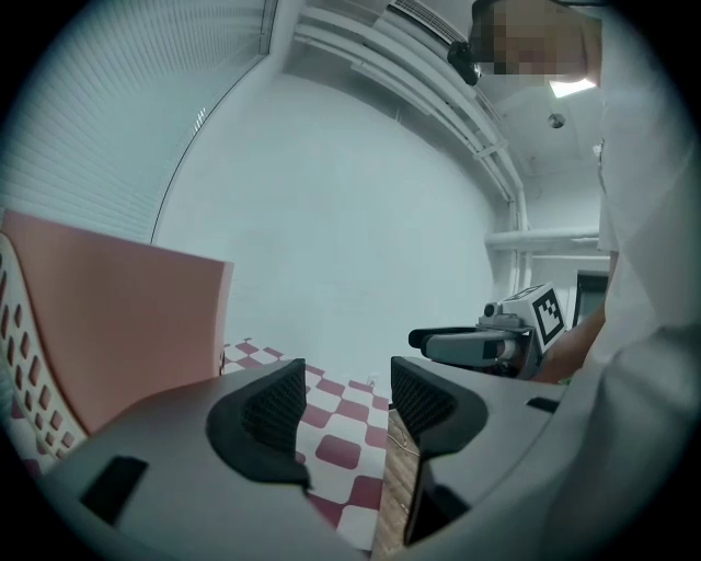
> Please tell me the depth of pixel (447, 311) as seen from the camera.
1.355m
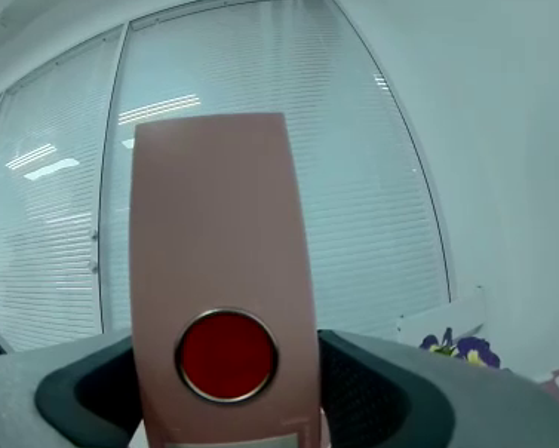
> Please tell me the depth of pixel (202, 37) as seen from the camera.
0.770m
